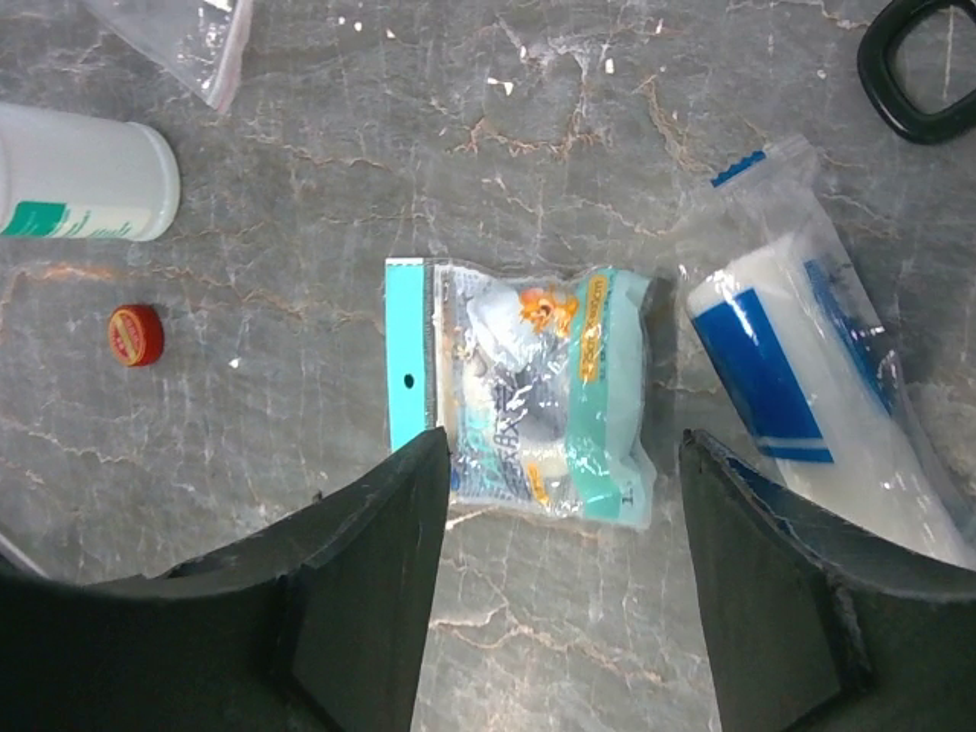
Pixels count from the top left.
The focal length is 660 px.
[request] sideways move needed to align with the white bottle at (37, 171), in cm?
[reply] left 17.0 cm
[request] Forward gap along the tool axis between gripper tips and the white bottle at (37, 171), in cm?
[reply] approx. 10.1 cm
